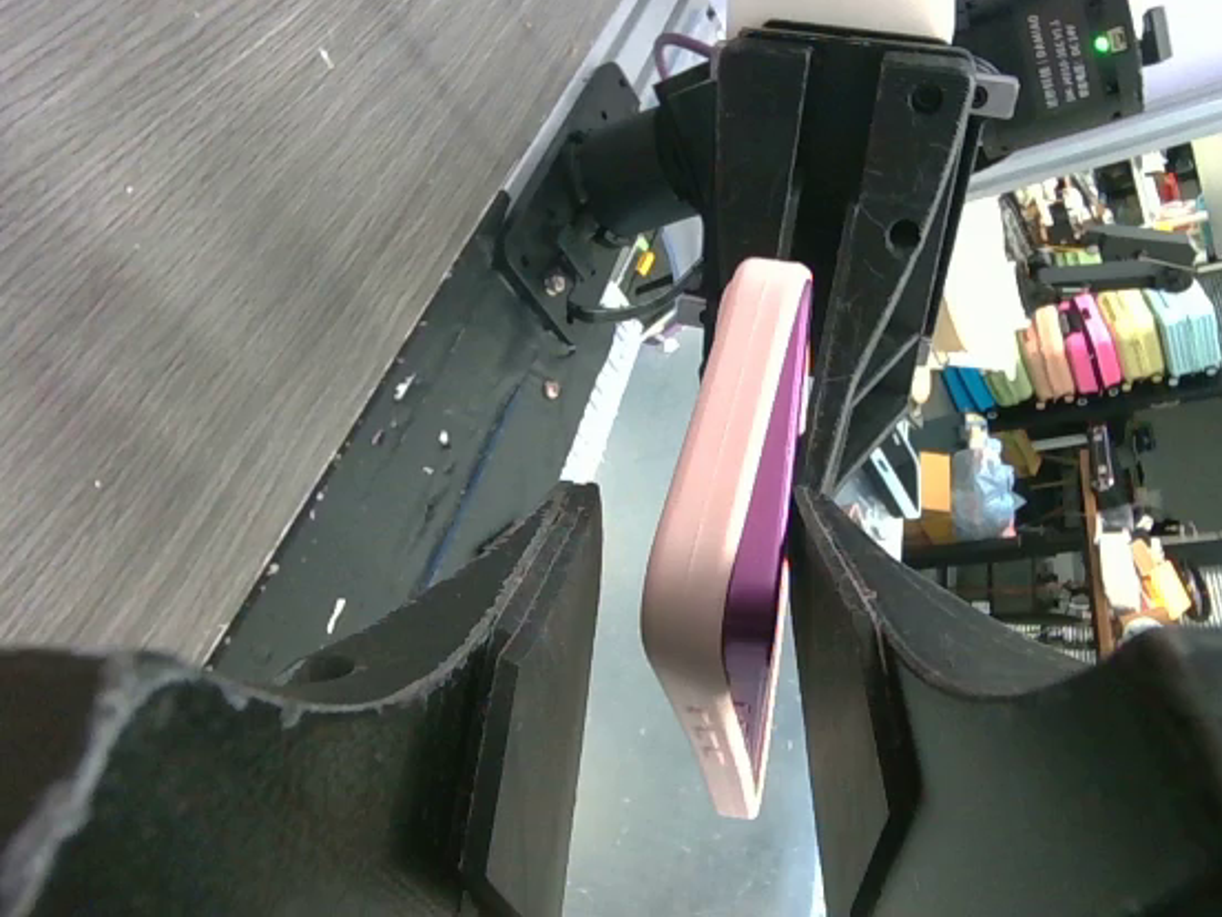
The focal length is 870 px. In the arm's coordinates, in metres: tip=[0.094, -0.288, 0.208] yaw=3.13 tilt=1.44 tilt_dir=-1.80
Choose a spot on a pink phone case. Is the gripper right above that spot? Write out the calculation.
Pink phone case: at (716, 583)
Going straight down, the gripper lands at: (90, 611)
Gap right in the image ≈ -0.019 m, after correcting for the viewing angle (in raw pixels, the point is right of the landing spot)
Gap up in the image ≈ -0.020 m, after correcting for the viewing angle (in raw pixels, the point is above the landing spot)
Image right, in the arm's axes = (cos(yaw), sin(yaw)) = (cos(3.13), sin(3.13)) = (-1.000, 0.012)
Image up, in the arm's axes = (-sin(yaw), cos(yaw)) = (-0.012, -1.000)
Move = gap right · image right + gap up · image up = -0.019 · (-1.000, 0.012) + (-0.020) · (-0.012, -1.000) = (0.019, 0.020) m
Goal = tip + move = (0.094, -0.288) + (0.019, 0.020) = (0.113, -0.268) m
Distance to move = √(0.019² + 0.020²) = 0.028 m
Lined up (within 0.02 m)? 0.028 ≥ 0.02, so no
